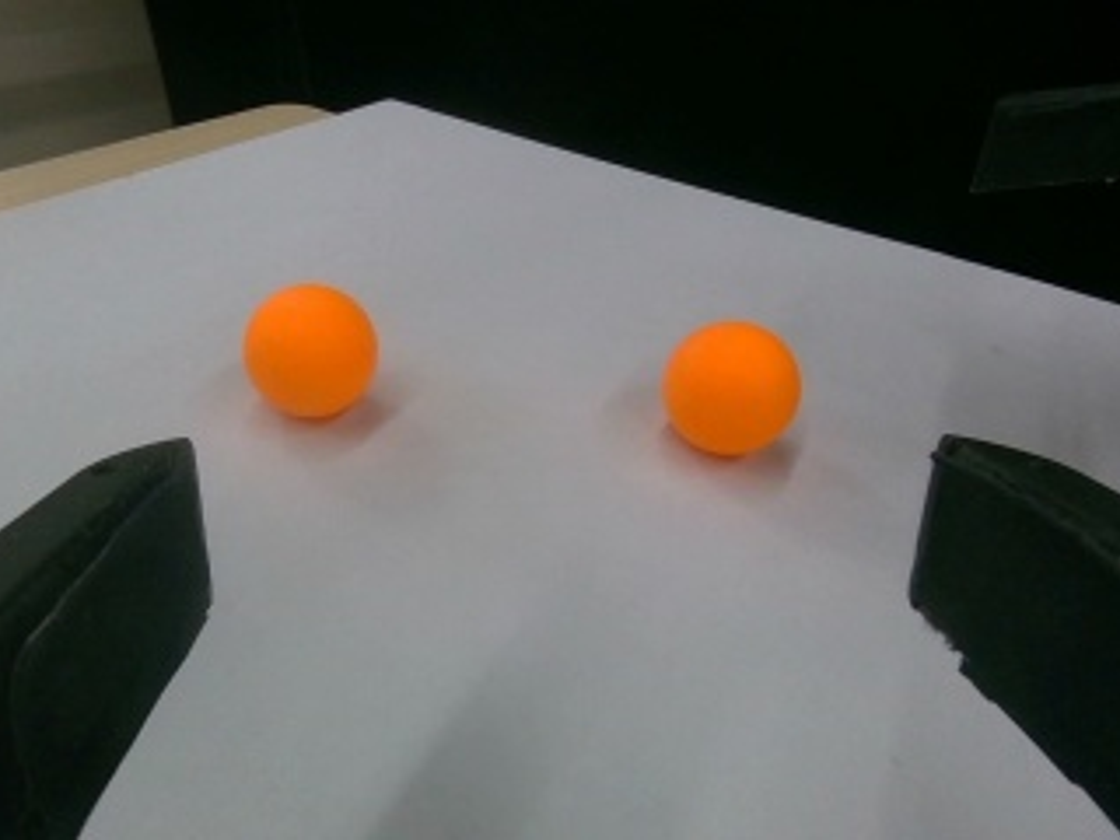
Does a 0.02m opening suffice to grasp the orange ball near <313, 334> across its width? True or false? false
